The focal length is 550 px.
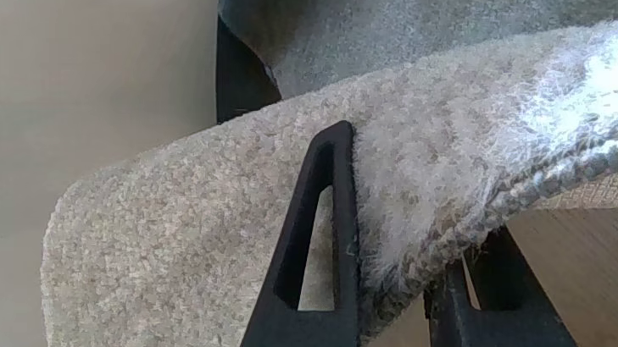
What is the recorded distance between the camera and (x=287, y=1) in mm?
520

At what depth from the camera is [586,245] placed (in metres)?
0.344

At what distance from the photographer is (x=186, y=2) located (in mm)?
283

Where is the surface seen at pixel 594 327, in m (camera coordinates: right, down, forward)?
(0.197, 0.106, 0.364)

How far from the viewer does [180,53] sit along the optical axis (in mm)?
306

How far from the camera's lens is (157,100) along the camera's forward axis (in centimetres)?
32.2

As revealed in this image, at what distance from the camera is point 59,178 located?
321 mm

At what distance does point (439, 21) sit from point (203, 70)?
0.164 m

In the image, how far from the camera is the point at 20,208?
0.322 metres

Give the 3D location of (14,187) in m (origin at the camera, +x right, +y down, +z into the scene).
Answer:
(-0.161, 0.007, 0.308)

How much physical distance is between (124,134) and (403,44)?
214 millimetres

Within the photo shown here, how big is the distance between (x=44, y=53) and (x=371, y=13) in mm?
251

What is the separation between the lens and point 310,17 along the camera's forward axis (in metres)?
0.500

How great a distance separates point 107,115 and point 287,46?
284 millimetres

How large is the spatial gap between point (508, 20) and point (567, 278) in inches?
7.18

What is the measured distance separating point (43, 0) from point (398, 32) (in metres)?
0.252

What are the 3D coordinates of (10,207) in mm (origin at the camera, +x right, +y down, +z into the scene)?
(-168, 19, 318)

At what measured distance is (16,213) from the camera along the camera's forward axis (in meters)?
0.323
